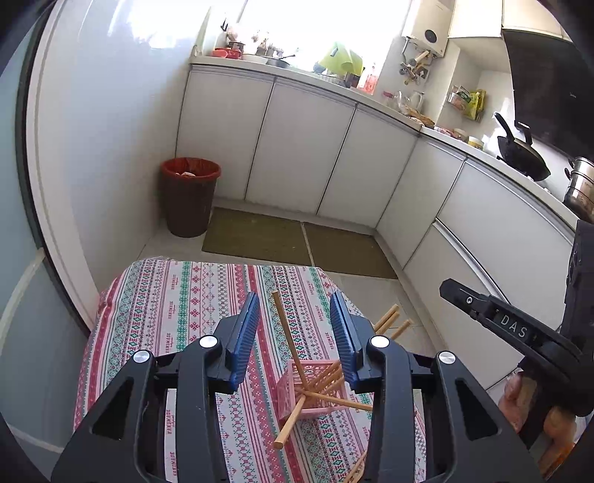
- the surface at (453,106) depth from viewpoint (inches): 44
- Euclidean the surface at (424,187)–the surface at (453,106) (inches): 32
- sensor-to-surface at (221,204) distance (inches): 47
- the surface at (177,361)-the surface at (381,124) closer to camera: surface at (177,361)
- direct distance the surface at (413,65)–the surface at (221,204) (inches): 66
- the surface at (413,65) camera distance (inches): 45
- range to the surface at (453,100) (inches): 41
